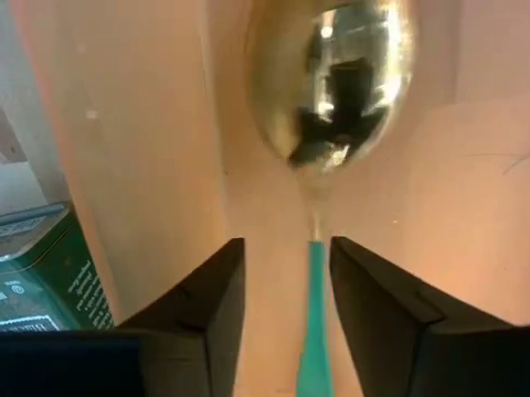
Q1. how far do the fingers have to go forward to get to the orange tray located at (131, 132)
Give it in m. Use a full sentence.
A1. Only counting the approach direction, the orange tray located at (131, 132) is forward of the fingertip plane by 0.027 meters.

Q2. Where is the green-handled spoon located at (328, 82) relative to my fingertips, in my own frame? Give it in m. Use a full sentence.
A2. Reaching the green-handled spoon located at (328, 82) means the fingers travel 0.006 meters to the right, 0.051 meters up and 0.003 meters back.

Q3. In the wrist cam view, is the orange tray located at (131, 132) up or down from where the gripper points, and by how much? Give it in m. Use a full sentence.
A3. In the gripper's frame, the orange tray located at (131, 132) sits relative to its pointing line, up or down, at 0.033 meters up.

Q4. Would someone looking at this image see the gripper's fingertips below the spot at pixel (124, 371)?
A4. No.

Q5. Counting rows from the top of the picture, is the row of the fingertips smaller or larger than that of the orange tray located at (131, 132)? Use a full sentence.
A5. The row number is larger for the fingertips.

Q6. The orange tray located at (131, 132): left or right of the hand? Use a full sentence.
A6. To reach the orange tray located at (131, 132), the hand has to go left.

